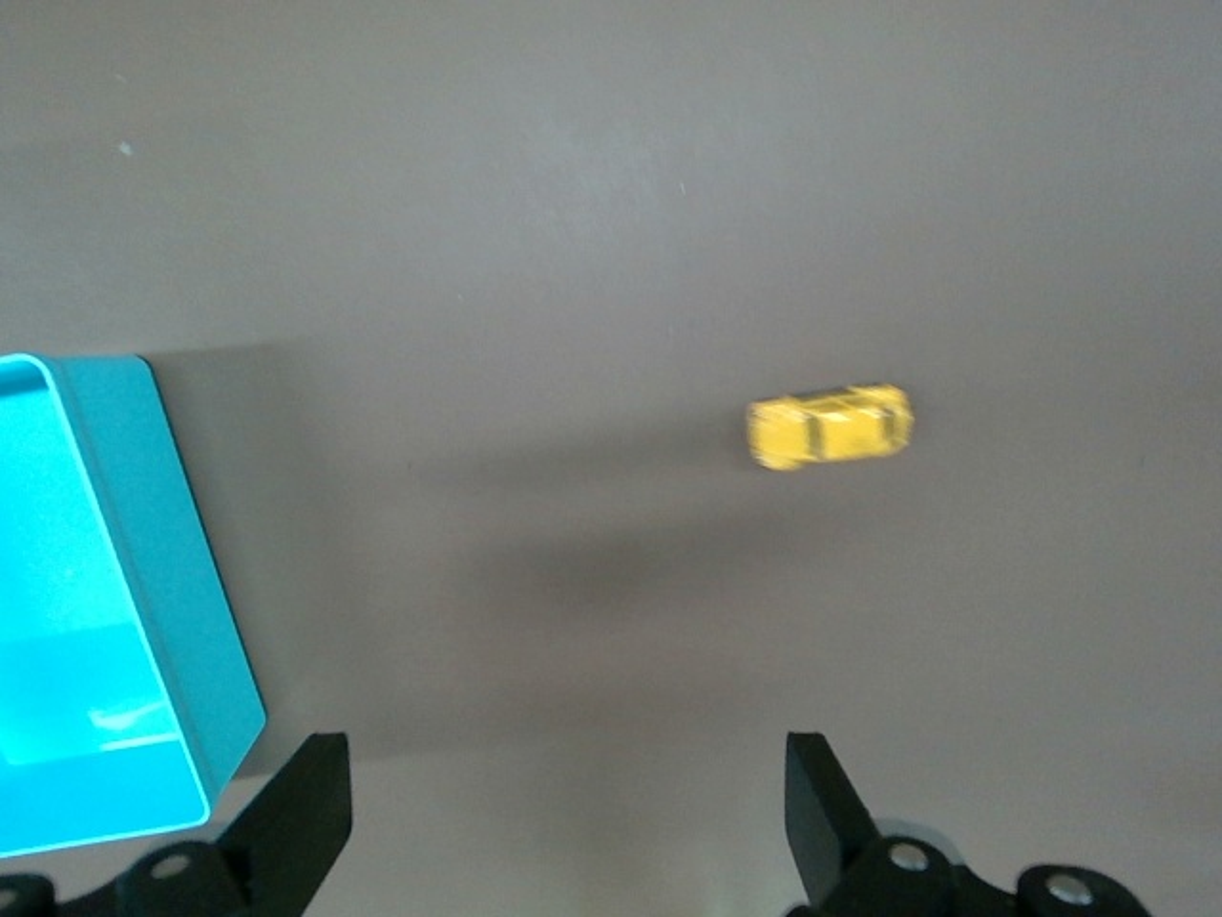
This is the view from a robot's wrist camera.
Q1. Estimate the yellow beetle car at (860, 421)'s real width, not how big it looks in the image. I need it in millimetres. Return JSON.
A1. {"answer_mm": 48}

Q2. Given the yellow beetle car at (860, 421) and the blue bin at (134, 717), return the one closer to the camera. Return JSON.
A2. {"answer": "yellow beetle car"}

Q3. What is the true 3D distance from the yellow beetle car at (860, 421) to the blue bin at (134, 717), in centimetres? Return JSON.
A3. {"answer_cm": 60.8}

